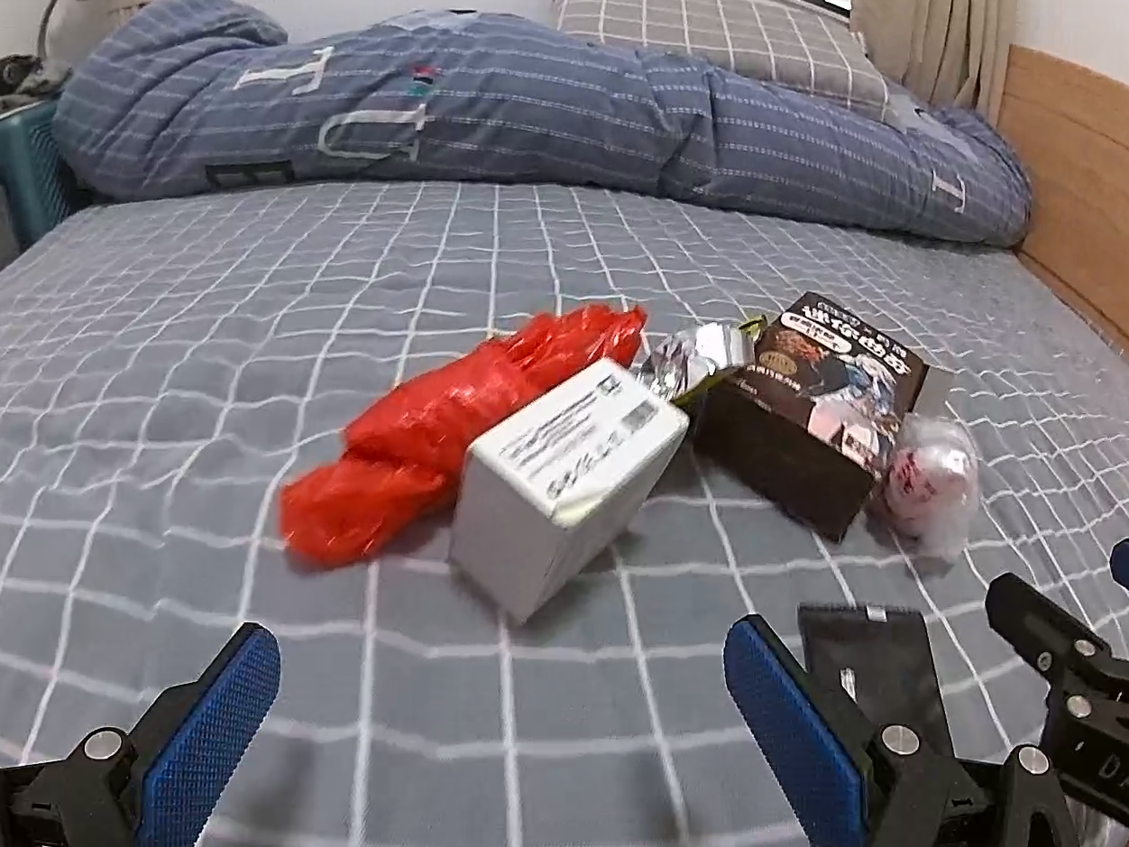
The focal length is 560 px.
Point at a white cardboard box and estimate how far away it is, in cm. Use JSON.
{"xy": [556, 478], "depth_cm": 15.7}
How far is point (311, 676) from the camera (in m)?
0.162
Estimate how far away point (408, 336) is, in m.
0.335
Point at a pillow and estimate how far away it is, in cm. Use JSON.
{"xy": [786, 42], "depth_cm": 64.6}
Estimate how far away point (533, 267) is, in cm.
44.8
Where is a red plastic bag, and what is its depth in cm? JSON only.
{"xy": [401, 462], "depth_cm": 19.6}
